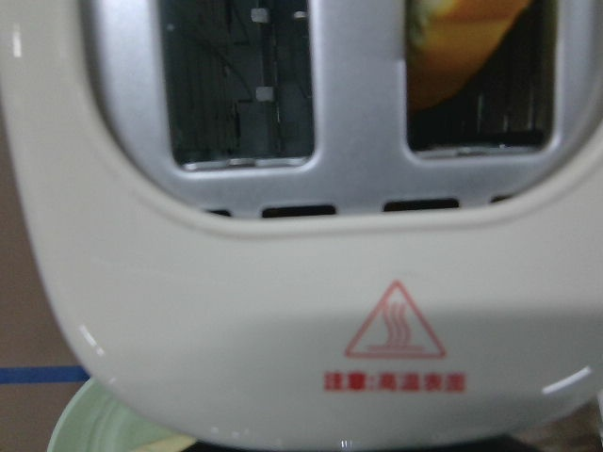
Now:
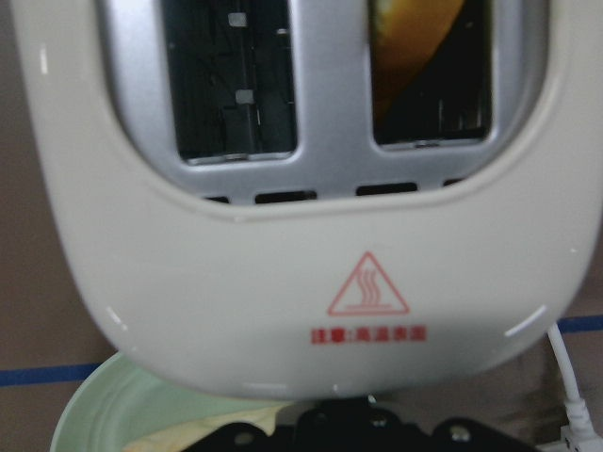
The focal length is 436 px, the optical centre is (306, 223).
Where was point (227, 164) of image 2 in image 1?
[230, 170]
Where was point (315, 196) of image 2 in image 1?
[334, 211]
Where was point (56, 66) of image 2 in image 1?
[28, 49]
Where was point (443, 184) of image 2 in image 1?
[491, 200]
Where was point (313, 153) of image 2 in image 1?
[332, 161]
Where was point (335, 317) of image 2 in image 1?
[354, 359]
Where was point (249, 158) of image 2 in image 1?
[257, 164]
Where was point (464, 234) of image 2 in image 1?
[516, 263]
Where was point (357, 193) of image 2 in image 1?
[385, 209]
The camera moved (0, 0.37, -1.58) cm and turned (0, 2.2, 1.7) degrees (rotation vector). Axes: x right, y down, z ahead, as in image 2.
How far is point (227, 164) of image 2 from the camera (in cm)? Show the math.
Same point in image 1: (230, 170)
Lens distortion: small
Corrected for the turn = (230, 170) rotated by (0, -2.2, -1.7) degrees = (211, 172)
Disparity in x = 211 − 227 = -16 px
Pixels from centre = 211 − 306 = -95 px
Depth = (focal length × move right − pixels from centre × move ahead) / disparity = (436 × 0 − (-95) × (-1.58)) / (-16) = (0 − 150.1) / (-16) = -150.1 / (-16) = 9.4 cm
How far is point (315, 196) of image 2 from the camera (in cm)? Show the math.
Same point in image 1: (334, 211)
Lens distortion: small
Corrected for the turn = (334, 211) rotated by (0, -2.2, -1.7) degrees = (317, 210)
Disparity in y = 210 − 196 = 14 px
Pixels from centre = 210 − 223 = -13 px
Depth = (focal length × move down − pixels from centre × move ahead) / disparity = (436 × 0.37 − (-13) × (-1.58)) / 14 = (161.32 − 20.54) / 14 = 140.78 / 14 = 10.1 cm
